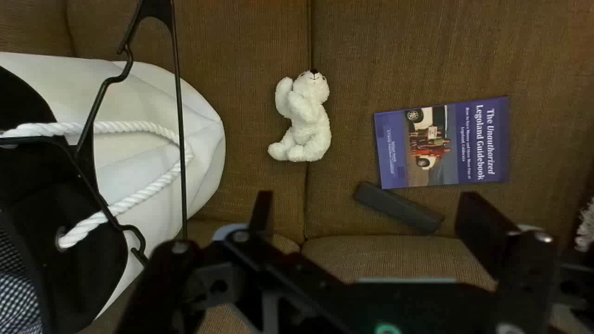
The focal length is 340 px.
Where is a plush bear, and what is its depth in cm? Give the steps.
Pixel: (306, 123)
Edges: (297, 162), (306, 70)
Size in pixels = sqrt((306 - 297)**2 + (162 - 70)**2) = 92 px
Real size ~ 17.4 cm
Distance from the camera = focal length * real size / size in pixels = 340 * 17.4 / 92 = 64.3 cm
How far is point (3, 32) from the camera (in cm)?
74.7
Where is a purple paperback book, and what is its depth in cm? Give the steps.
Pixel: (464, 148)
Edges: (441, 105), (446, 185)
Size in pixels = sqrt((446 - 441)**2 + (185 - 105)**2) = 80 px
Real size ~ 15.3 cm
Distance from the camera = focal length * real size / size in pixels = 340 * 15.3 / 80 = 65.0 cm
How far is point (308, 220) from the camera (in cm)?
76.0
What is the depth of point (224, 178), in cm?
76.5
